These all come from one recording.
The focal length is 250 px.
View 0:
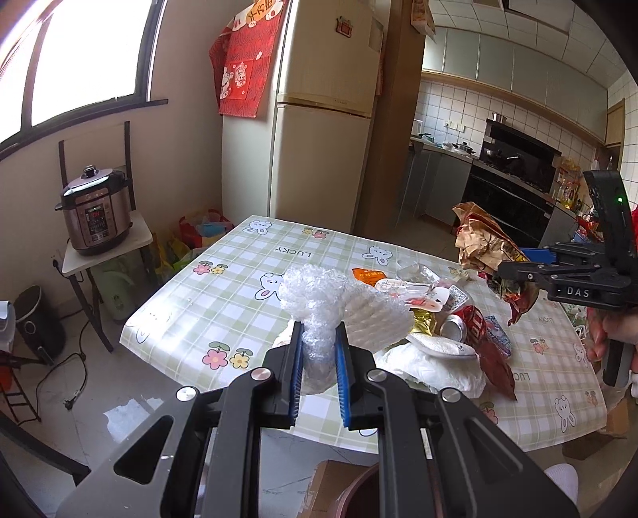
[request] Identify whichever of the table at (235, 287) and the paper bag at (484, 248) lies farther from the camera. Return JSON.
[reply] {"answer": "table"}
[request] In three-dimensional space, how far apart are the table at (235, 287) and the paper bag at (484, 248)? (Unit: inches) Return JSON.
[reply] {"answer_in": 17.7}
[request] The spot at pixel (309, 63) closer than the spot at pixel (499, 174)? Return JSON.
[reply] {"answer": true}
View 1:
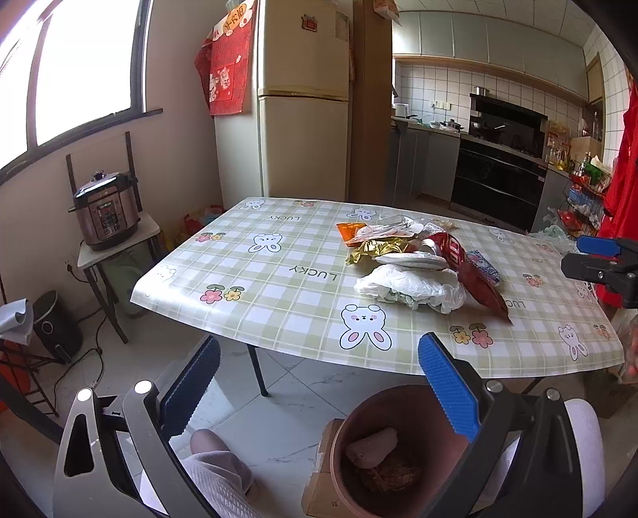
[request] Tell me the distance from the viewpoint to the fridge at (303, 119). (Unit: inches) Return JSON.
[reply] {"answer_in": 33.3}
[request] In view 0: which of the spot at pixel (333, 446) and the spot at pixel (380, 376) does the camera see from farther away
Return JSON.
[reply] {"answer": "spot at pixel (333, 446)"}
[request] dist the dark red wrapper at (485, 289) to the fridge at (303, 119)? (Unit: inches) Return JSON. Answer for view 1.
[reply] {"answer_in": 33.8}
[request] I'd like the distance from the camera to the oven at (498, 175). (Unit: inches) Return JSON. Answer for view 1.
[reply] {"answer_in": 66.9}
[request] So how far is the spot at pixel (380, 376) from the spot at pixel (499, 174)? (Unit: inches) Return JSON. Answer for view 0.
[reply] {"answer_in": 94.5}
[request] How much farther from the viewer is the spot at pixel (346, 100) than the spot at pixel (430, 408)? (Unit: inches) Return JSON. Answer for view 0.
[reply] {"answer_in": 27.5}
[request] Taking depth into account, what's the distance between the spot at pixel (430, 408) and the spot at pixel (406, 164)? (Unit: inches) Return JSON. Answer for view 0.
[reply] {"answer_in": 67.4}
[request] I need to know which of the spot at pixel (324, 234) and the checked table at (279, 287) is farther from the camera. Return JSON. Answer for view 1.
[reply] {"answer": "spot at pixel (324, 234)"}
